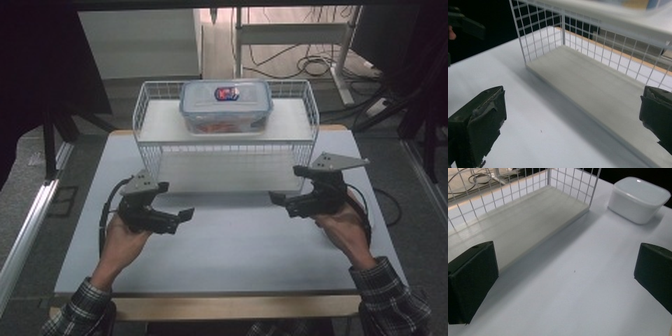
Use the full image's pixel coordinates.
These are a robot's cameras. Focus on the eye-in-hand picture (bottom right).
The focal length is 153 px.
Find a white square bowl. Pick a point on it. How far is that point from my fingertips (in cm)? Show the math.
Where the fingertips would meet: pixel (562, 245), depth ≈ 10.8 cm
White square bowl: pixel (639, 199), depth ≈ 35.9 cm
Forward = object depth - fingertip depth = 35.9 - 10.8 = 25.1 cm
Right of the fingertips ≈ 19.4 cm
Down from the fingertips ≈ -12.0 cm
Straight-line distance = √(forward² + right² + down²) = √(25.1² + 19.4² + (-12.0)²) = 33.9 cm
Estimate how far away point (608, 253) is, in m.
0.325
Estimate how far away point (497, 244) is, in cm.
29.3
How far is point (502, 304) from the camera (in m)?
0.235
